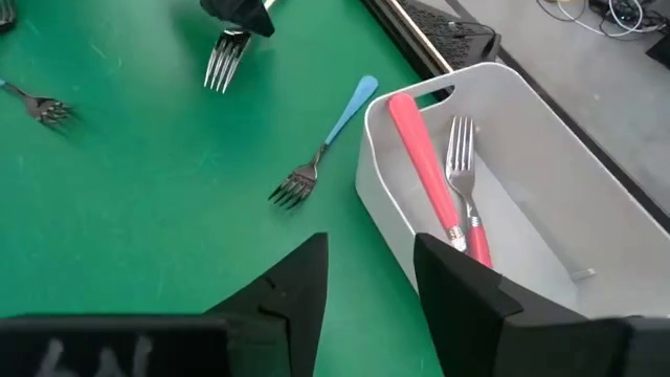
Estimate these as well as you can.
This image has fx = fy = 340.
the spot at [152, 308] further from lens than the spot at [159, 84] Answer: no
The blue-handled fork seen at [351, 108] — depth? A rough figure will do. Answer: 0.32m
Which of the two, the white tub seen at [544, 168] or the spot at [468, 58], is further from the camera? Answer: the spot at [468, 58]
